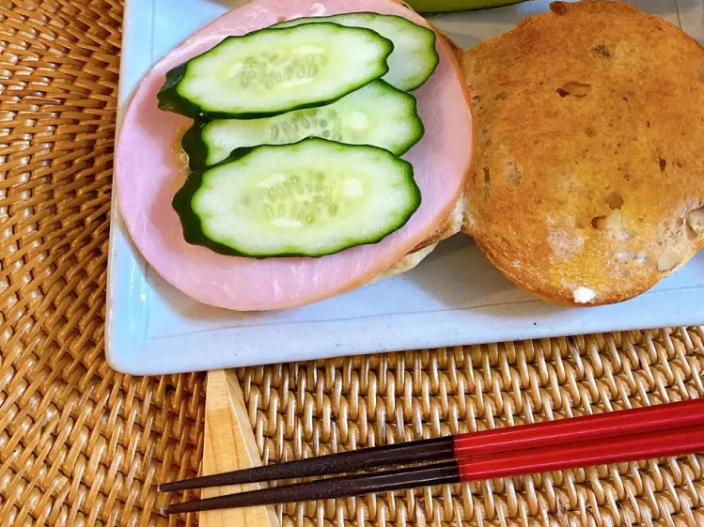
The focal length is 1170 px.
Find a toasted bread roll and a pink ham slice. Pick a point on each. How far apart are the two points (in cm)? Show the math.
Toasted bread roll: at (599, 150), depth: about 34.7 cm
Pink ham slice: at (281, 275), depth: about 34.4 cm
Gap across the image: about 10.0 cm
Depth gap = 34.7 - 34.4 = 0.3 cm
Distance = sqrt(gap across the image^2 + depth gap^2) = sqrt(10.0^2 + 0.3^2) = 10.0 cm
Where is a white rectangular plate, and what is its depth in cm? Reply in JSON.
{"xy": [459, 262], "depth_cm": 36.6}
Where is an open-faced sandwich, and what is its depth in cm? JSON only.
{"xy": [402, 137], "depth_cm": 34.5}
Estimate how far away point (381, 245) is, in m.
0.341
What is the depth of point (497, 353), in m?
0.374
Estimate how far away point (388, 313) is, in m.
0.356
